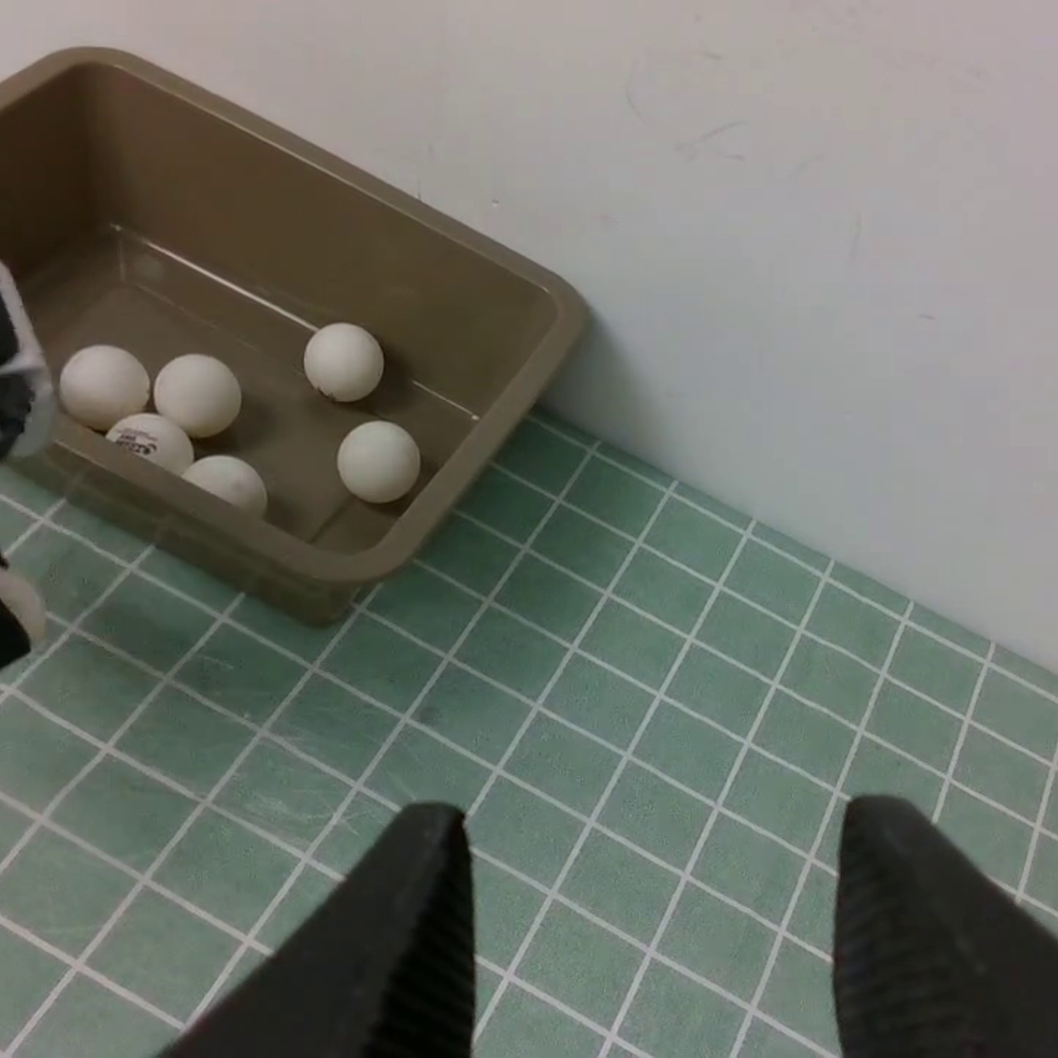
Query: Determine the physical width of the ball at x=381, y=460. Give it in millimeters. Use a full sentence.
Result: The physical width of the ball at x=381, y=460 comes out to 38 millimeters.
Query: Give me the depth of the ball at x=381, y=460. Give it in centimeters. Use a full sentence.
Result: The ball at x=381, y=460 lies at roughly 63.0 centimeters from the camera.
